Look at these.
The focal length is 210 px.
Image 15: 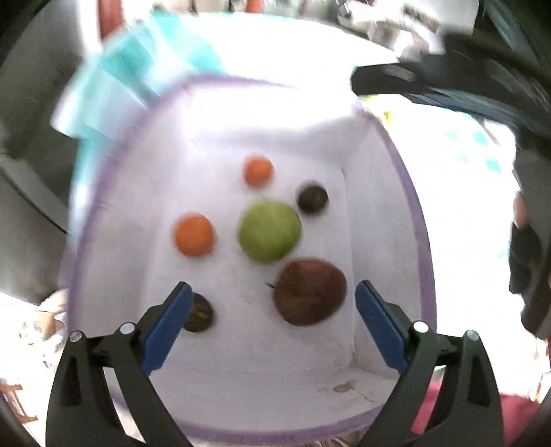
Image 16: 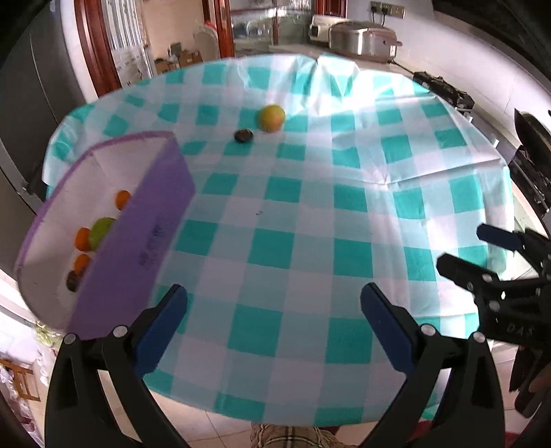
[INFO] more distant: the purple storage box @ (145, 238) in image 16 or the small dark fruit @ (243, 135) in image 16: small dark fruit
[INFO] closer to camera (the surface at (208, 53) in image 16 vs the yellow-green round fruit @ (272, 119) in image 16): yellow-green round fruit @ (272, 119) in image 16
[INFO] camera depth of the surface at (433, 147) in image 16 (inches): 10.7
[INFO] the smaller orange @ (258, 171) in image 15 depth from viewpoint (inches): 9.7
